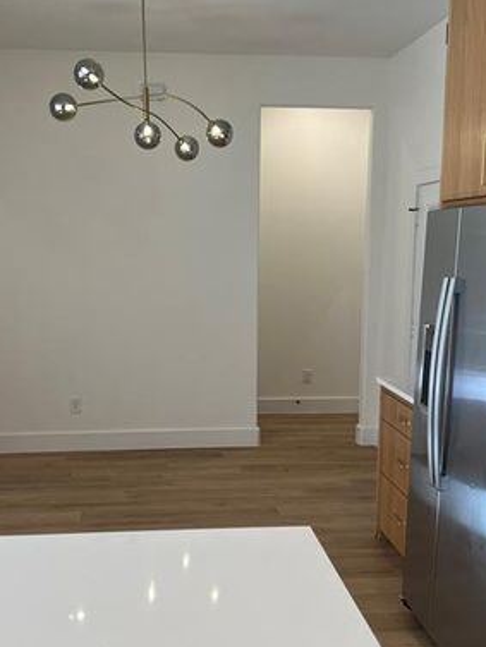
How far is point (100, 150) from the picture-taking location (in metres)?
5.07

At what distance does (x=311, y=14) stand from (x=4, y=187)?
2442mm

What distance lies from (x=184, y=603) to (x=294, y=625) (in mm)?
207

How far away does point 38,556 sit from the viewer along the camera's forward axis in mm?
1456

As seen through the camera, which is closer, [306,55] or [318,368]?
[306,55]

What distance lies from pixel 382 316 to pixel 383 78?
1.76 m

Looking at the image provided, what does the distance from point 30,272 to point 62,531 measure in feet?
6.97

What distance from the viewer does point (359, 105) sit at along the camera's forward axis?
5.25 meters

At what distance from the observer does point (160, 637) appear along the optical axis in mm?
1145

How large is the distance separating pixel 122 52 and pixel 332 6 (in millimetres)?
1684

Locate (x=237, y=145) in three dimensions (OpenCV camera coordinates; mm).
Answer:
(-42, -1313, 5185)

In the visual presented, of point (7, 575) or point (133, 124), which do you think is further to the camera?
point (133, 124)

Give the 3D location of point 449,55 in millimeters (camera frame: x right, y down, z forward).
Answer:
(808, -1053, 2826)

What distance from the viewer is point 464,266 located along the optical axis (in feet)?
8.09

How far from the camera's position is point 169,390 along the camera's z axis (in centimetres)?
534

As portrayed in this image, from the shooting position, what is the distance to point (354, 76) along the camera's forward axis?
17.1 ft

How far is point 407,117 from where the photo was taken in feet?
16.0

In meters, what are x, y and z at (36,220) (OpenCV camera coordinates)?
(-1.51, -0.75, 5.07)

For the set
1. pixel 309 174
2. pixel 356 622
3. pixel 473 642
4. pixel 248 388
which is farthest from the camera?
pixel 309 174

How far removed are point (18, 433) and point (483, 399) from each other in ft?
12.6

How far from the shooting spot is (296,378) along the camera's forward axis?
6565 millimetres

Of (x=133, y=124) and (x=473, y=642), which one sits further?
(x=133, y=124)

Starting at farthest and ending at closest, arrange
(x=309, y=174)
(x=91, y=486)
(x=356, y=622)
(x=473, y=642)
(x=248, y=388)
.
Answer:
1. (x=309, y=174)
2. (x=248, y=388)
3. (x=91, y=486)
4. (x=473, y=642)
5. (x=356, y=622)
